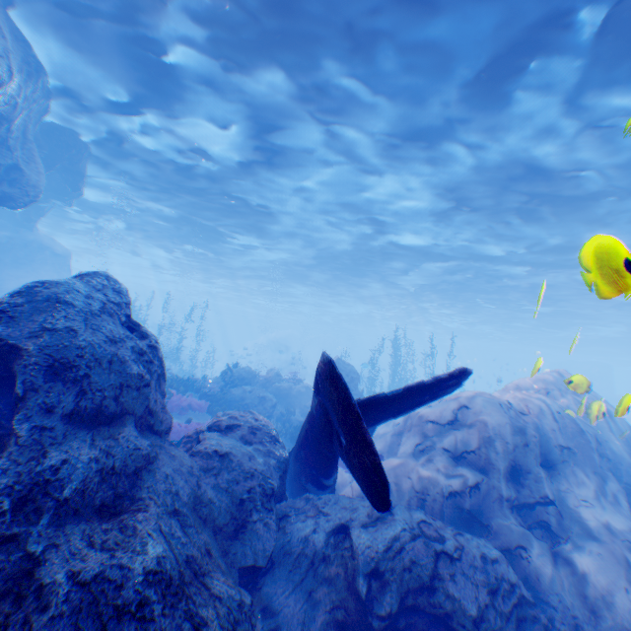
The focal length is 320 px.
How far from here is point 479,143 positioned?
11.2 metres

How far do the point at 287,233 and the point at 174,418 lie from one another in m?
14.2

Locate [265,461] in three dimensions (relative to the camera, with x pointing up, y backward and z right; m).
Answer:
(-2.97, -6.41, -1.01)

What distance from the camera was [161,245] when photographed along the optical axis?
1179 inches

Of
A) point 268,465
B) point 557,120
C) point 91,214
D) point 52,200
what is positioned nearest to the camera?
point 268,465

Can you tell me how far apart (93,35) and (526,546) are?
17.3m

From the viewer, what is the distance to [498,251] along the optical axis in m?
19.5

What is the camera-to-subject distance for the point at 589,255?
2.21 metres

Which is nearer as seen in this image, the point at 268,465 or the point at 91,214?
the point at 268,465

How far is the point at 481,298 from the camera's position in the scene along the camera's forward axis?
29.8m

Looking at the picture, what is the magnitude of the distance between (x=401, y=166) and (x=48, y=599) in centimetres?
1469

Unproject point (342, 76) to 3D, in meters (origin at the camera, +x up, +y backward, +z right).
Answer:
(7.21, -9.51, 0.82)

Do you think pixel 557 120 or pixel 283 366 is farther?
pixel 283 366

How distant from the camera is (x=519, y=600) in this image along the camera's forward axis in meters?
5.29

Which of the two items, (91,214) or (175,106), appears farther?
(91,214)

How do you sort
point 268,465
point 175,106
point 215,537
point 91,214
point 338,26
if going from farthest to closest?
point 91,214 → point 175,106 → point 338,26 → point 268,465 → point 215,537

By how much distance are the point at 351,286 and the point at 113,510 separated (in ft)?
101

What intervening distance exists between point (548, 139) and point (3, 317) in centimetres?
1479

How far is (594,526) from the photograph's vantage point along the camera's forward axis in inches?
267

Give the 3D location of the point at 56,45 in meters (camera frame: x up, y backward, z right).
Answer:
(8.64, -10.11, -8.29)

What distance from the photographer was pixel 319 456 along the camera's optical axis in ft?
18.6

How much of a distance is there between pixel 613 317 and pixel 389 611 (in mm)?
36029

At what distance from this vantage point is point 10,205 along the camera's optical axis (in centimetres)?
1221
